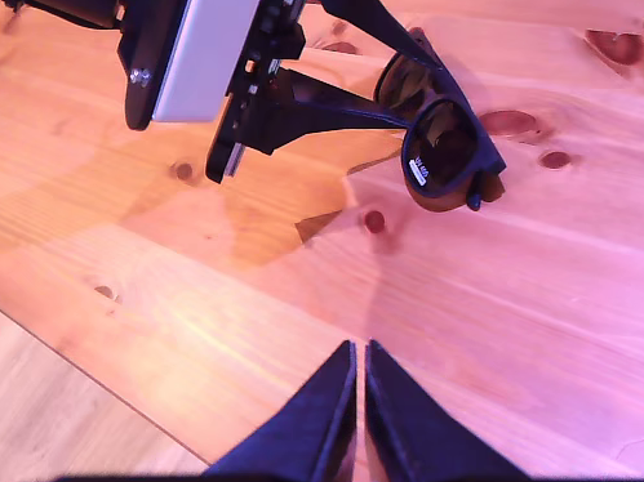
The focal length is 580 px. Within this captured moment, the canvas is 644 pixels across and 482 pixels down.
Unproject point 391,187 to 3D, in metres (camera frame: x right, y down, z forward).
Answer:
(0.041, -0.031, 0.338)

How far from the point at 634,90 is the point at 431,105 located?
0.110m

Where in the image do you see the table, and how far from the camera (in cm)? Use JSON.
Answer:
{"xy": [574, 312], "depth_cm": 25.9}

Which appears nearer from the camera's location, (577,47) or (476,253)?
(476,253)

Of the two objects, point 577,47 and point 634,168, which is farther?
point 577,47

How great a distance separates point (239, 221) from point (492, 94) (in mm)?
174

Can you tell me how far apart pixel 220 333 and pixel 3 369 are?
0.153 m

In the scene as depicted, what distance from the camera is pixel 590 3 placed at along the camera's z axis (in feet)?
1.178

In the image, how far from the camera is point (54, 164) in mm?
483

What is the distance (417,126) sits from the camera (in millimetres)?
320

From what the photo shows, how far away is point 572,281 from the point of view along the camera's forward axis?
0.874 feet

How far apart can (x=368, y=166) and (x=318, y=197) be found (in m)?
0.036

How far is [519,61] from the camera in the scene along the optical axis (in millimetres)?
355

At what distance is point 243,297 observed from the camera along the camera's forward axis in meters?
0.335

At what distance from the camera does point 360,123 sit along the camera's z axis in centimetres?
31.8

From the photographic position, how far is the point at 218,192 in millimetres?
392

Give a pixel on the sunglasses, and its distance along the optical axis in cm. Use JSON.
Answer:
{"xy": [445, 148], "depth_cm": 30.5}

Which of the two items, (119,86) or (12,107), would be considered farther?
(12,107)

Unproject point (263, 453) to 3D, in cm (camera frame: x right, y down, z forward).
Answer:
(-0.8, 3.0, 8.4)
